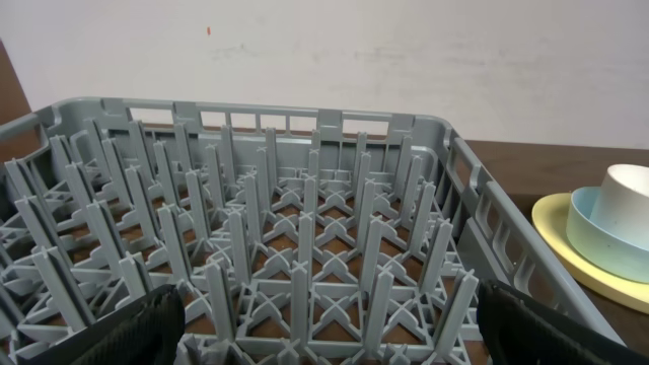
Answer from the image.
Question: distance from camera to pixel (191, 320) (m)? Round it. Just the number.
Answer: 0.26

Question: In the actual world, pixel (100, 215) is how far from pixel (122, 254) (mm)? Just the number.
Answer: 43

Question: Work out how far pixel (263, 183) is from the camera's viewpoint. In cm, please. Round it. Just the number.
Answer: 38

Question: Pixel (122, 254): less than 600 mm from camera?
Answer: yes

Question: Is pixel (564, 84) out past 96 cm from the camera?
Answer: no

